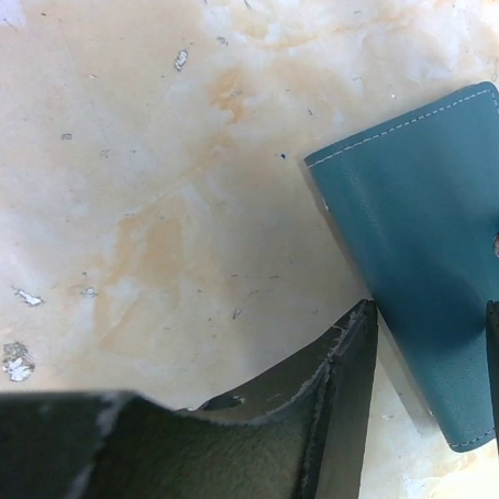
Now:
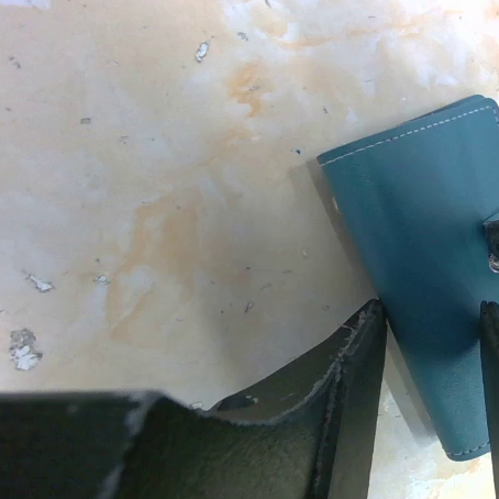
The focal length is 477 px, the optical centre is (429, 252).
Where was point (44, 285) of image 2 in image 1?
[33, 299]
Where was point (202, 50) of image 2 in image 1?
[181, 57]
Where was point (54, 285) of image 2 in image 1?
[43, 299]
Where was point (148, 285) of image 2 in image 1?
[135, 295]
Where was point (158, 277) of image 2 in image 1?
[145, 287]
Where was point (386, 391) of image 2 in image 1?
[380, 389]
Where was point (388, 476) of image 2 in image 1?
[382, 475]
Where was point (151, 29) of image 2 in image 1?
[128, 39]
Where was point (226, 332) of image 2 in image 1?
[215, 339]
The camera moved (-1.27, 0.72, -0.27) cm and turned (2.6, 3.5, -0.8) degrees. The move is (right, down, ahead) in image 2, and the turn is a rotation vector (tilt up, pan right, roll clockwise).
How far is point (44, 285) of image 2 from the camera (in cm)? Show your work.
Same point in image 1: (33, 299)
Lens distortion: too large to triangulate
Depth by eye ≈ 10.8 cm
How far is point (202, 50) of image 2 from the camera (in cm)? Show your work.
Same point in image 1: (181, 57)
Lens distortion: small
With the camera's turn undone = (181, 57) rotated by (-2.6, -3.5, 0.8) degrees = (150, 72)
Disparity in x = 150 − 202 = -52 px
Pixels from centre = 150 − 429 = -279 px
Depth = (focal length × move right − pixels from centre × move ahead) / disparity = (477 × (-1.27) − (-279) × (-0.27)) / (-52) = (-605.79 − 75.33) / (-52) = -681.12 / (-52) = 13.1 cm
